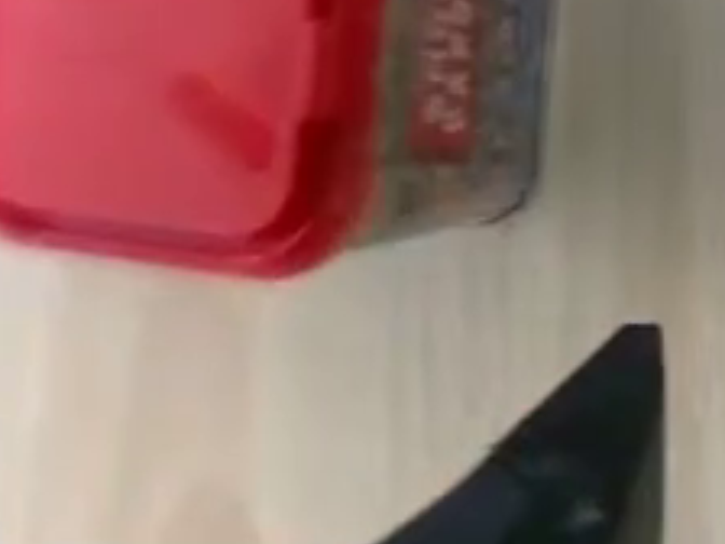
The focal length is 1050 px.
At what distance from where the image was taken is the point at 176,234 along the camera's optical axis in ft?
0.37

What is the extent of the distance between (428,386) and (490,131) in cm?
5.8

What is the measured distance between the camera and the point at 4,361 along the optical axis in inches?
8.96

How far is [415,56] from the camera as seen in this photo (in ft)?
0.40

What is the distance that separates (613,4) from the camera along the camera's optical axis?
0.17 m

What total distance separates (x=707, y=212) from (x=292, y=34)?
90 mm

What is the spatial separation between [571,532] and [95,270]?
0.17 meters

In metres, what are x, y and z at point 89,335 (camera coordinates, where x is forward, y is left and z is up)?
(0.219, 0.050, -0.011)

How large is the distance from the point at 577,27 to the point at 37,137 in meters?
0.09

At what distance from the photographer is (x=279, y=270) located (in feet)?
0.37

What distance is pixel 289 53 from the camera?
0.349ft

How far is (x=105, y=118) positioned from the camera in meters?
0.12

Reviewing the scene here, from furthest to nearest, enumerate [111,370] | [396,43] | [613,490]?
[111,370]
[396,43]
[613,490]

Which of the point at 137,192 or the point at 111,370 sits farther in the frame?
the point at 111,370

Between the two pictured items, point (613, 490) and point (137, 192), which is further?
point (137, 192)

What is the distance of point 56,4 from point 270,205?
0.101ft

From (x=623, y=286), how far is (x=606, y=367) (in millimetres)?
89

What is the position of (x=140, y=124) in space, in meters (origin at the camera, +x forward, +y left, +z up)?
(0.113, 0.022, 0.015)

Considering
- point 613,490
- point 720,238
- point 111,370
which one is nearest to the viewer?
point 613,490

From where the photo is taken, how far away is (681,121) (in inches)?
6.62

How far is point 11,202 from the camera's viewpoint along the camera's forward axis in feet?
0.40

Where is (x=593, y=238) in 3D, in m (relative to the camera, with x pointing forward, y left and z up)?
(0.177, -0.039, 0.006)

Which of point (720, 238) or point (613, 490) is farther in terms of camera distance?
point (720, 238)
